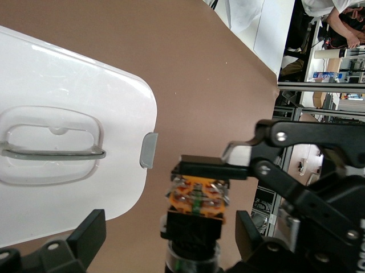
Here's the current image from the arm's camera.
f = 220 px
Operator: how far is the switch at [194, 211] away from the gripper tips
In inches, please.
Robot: 0.8 in.
